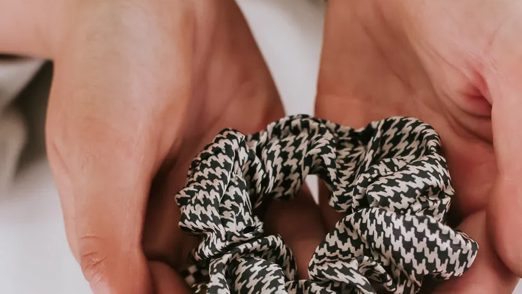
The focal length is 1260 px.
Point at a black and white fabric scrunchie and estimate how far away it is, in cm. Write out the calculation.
Location: (349, 253)
Edge pixels: (188, 277), (450, 187)
Span in pixels = √((450 - 188)² + (277 - 187)²) = 277 px
Actual span ≈ 9.3 cm
Distance from the camera = focal length × actual span / span in pixels = 1260 × 9.3 / 277 = 42.3 cm
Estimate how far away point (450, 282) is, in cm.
41.3
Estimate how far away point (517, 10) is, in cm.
42.0
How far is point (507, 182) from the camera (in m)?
0.401
